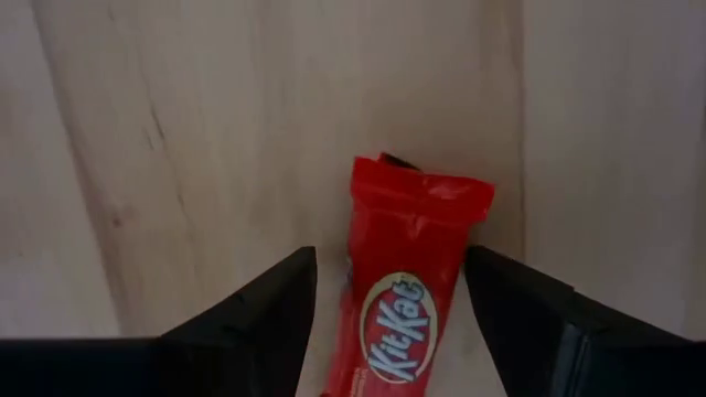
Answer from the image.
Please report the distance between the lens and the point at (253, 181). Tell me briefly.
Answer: Maybe 110 mm.
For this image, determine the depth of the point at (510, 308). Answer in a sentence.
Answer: I'd estimate 81 mm.
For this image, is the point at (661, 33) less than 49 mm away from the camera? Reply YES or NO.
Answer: NO.
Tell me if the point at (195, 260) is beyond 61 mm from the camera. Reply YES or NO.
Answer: YES.
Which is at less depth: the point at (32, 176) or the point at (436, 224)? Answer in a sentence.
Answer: The point at (436, 224) is the nearer one.
